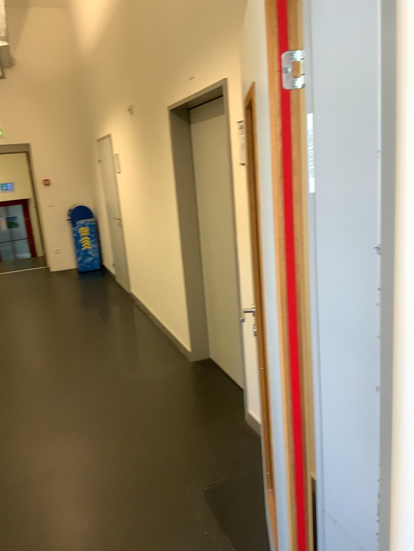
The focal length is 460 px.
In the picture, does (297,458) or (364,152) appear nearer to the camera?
(364,152)

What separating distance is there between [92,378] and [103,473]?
1.21 metres

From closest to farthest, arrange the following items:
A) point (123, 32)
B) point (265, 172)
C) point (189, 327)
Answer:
point (265, 172) → point (189, 327) → point (123, 32)

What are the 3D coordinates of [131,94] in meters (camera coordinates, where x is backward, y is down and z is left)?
(-4.27, -1.63, 0.69)

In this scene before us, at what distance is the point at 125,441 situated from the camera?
9.05 ft

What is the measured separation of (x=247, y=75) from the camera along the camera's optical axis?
46.5 inches

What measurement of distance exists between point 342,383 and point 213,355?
118 inches

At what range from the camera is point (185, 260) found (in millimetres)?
3674

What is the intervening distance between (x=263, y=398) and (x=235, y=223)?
1.21 m

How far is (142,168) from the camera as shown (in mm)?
4309

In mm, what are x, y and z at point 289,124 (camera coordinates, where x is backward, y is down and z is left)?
(-849, -267, -153)

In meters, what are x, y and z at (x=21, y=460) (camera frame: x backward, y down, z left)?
(-2.65, 1.10, 1.06)

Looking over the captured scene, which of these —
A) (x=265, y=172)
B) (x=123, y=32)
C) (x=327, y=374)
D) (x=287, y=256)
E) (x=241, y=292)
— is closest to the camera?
(x=327, y=374)

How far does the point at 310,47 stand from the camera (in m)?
0.73

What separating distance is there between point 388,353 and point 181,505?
1.83 meters

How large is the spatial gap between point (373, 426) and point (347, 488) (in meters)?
0.16

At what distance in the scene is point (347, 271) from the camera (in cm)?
74

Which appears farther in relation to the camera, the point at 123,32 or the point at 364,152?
the point at 123,32

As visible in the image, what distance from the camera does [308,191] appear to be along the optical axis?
0.81 meters

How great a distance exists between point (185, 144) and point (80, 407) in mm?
2046

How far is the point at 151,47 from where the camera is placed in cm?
359

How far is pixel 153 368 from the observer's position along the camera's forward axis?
3.76 meters
